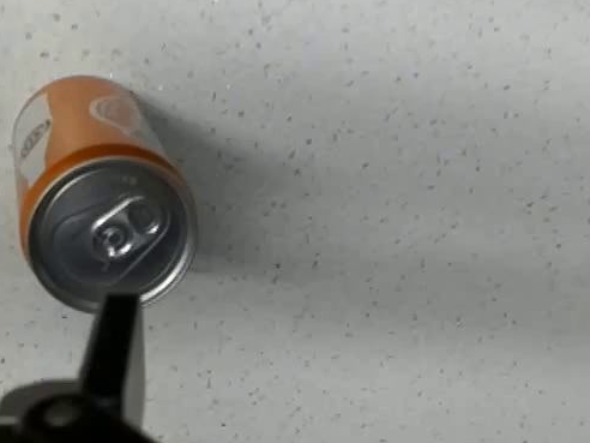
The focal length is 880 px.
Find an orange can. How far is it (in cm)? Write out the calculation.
Location: (102, 190)
Edges: (19, 207), (180, 175)
Size in the image = √((180 - 19)² + (207 - 175)²) = 164 px
Physical size ≈ 5.1 cm
Distance from the camera = focal length × physical size / size in the image = 880 × 5.1 / 164 = 27.4 cm
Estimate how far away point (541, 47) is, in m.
0.400
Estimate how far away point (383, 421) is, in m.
0.465
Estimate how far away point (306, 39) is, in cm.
37.2
